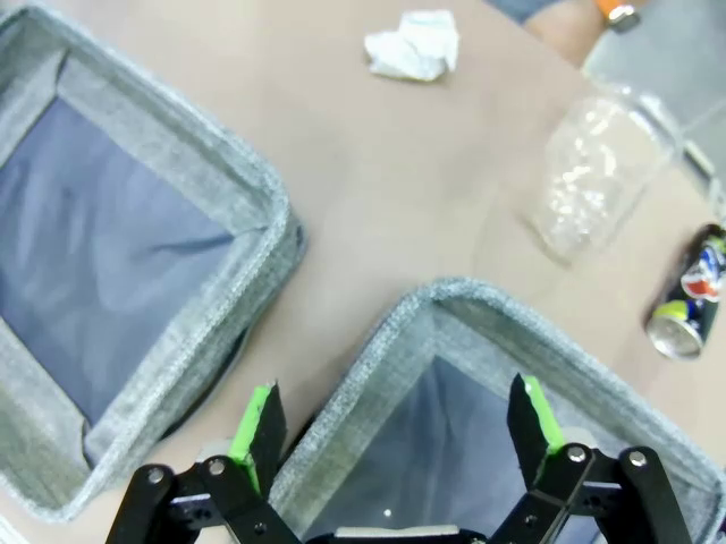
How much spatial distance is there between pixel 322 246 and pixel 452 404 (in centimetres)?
12.5

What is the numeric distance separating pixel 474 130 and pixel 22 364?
1.188ft

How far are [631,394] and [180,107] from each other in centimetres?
26.6

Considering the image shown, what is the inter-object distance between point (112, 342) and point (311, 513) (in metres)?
0.163

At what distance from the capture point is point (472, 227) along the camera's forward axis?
0.873 ft

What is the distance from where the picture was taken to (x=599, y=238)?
27.5cm

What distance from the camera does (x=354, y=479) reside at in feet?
0.762

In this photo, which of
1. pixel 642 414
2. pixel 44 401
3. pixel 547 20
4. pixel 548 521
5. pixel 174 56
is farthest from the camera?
pixel 547 20

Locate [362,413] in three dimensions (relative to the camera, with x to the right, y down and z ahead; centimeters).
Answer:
(0.1, 7.7, 23.4)

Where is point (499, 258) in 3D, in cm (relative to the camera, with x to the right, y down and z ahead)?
(9.2, -1.4, 26.5)

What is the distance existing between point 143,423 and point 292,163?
179 millimetres

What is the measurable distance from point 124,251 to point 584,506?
26.8 cm

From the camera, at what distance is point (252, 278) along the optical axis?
169 mm

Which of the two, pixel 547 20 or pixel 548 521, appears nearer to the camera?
pixel 548 521

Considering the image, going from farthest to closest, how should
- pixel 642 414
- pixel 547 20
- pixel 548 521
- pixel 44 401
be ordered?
pixel 547 20 > pixel 44 401 > pixel 642 414 > pixel 548 521

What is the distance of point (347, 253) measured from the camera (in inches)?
10.08

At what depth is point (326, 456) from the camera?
228 millimetres

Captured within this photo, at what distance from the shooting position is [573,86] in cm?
29.2

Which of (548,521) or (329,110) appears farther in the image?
(329,110)

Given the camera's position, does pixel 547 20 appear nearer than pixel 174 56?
No

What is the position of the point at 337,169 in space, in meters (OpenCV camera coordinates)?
(-0.015, -0.072, 0.262)

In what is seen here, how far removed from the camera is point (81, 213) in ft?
0.776

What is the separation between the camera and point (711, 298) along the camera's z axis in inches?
8.96
